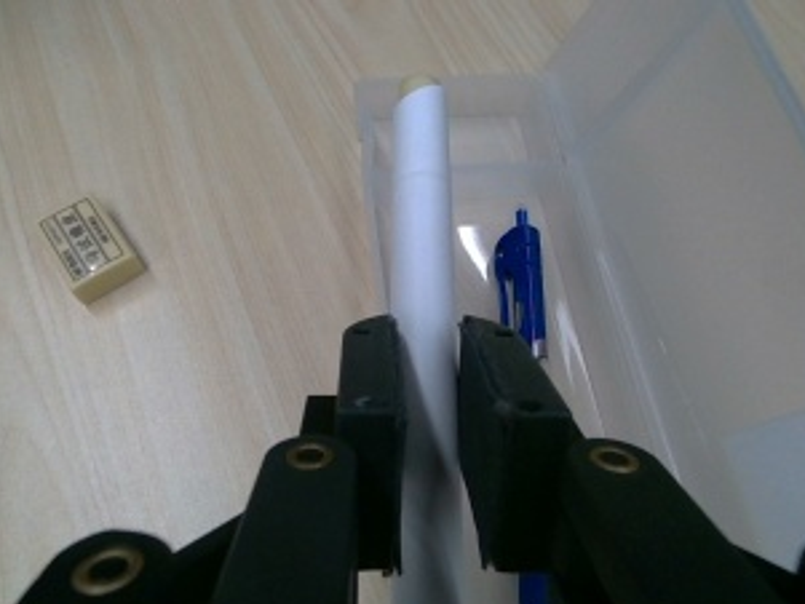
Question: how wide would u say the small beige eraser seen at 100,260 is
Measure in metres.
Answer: Approx. 0.021 m

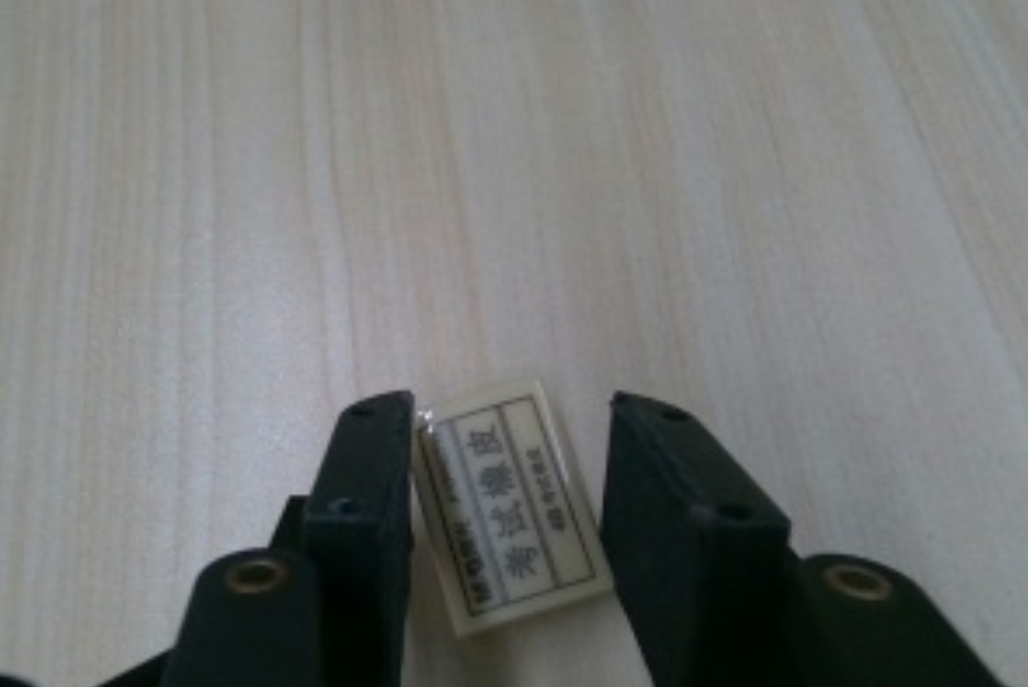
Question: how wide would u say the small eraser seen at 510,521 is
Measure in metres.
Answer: Approx. 0.021 m

